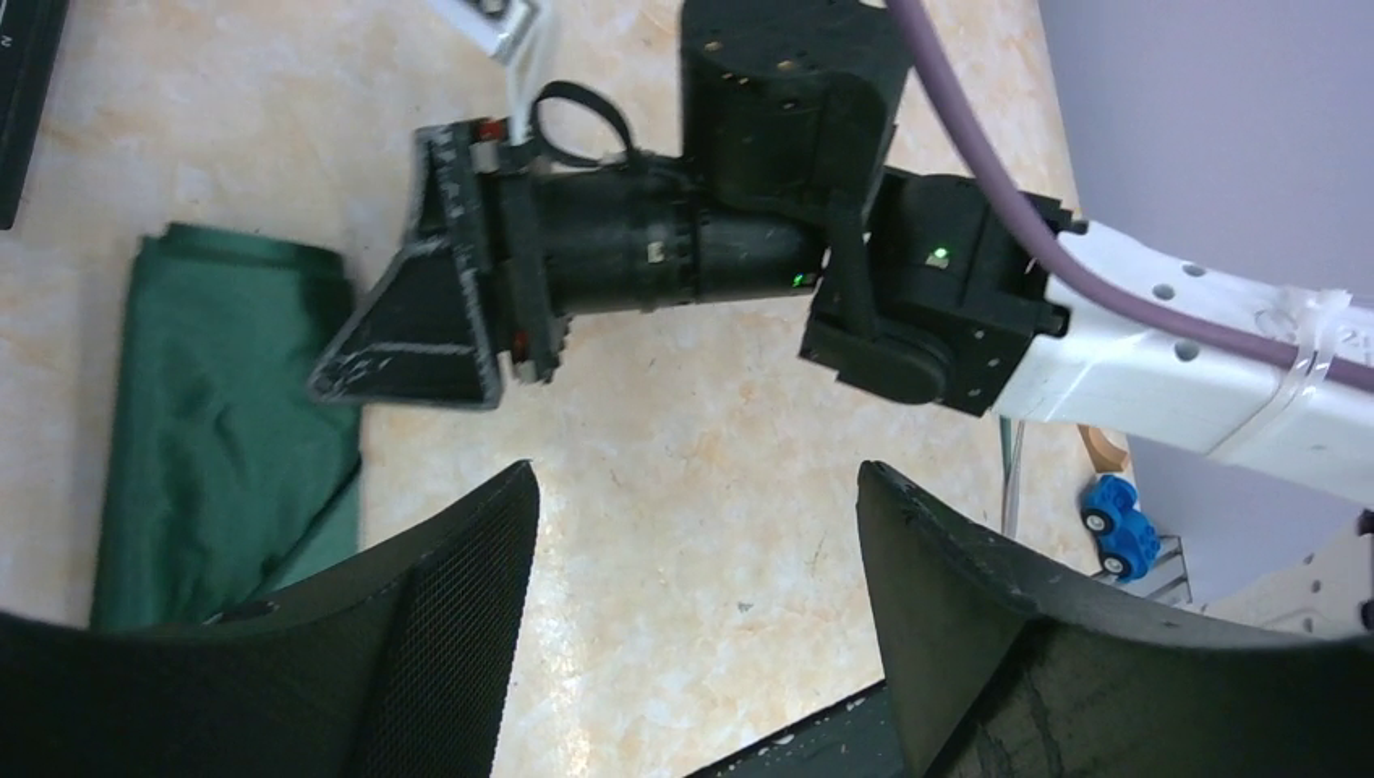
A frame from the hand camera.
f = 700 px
Depth reading at the blue toy car?
=> Approx. 65.4 cm
narrower than 4 cm, the blue toy car?
=> No
what length is the blue toy car
=> Approx. 9.5 cm
Roughly how far is the blue toy car located at (1118, 525) from the cloth located at (230, 493) in the actual scene?
=> Approx. 69.9 cm
